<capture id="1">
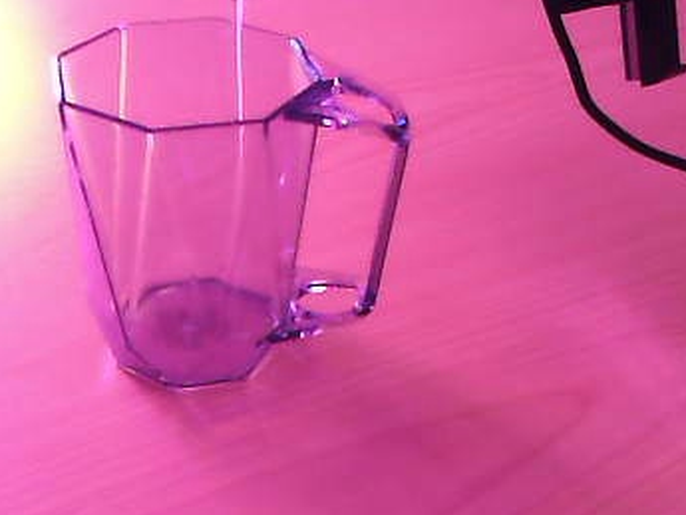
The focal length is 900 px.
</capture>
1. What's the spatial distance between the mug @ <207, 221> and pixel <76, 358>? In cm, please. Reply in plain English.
About 8.8 centimetres.
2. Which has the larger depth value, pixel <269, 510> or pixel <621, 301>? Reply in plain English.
Pixel <621, 301> is the more distant one.
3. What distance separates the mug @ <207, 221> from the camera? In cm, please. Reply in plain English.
Looks like 26.2 centimetres.
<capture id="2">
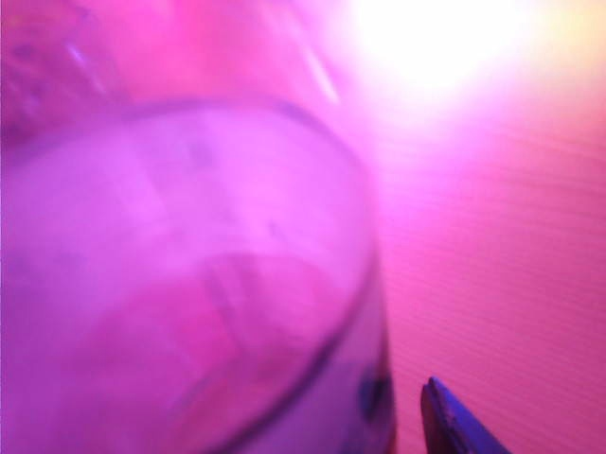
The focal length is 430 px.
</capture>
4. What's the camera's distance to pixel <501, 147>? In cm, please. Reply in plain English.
I'd say 25.0 centimetres.
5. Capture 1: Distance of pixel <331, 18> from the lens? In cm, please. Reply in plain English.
Somewhere near 59.0 centimetres.
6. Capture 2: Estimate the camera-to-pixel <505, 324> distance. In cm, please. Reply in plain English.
Depth: 17.6 centimetres.
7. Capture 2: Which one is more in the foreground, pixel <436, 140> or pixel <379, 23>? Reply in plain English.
Pixel <436, 140> sits closer.
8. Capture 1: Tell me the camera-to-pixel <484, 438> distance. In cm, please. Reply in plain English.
Estimated at 29.9 centimetres.
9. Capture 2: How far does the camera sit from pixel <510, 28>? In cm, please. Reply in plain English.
About 34.4 centimetres.
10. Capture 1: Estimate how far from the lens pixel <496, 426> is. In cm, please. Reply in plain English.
Approximately 30.3 centimetres.
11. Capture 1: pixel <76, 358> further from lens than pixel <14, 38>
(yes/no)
No.
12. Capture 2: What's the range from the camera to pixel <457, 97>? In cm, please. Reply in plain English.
Roughly 29.1 centimetres from the viewpoint.
